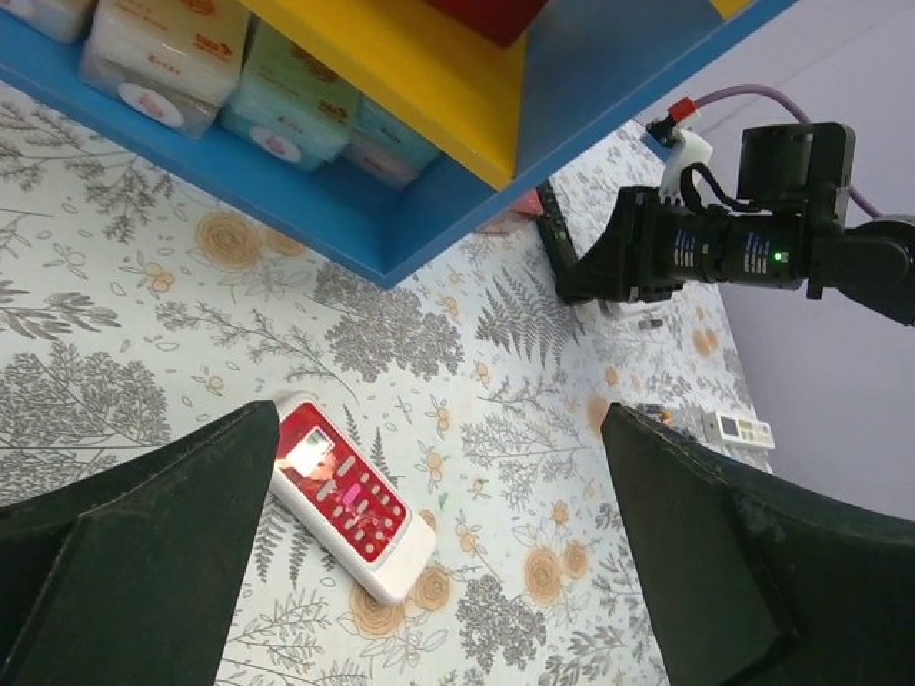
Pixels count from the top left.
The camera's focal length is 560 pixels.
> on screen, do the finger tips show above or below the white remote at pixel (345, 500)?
above
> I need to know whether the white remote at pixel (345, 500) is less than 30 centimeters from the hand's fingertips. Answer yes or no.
yes
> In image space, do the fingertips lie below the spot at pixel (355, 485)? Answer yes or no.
no
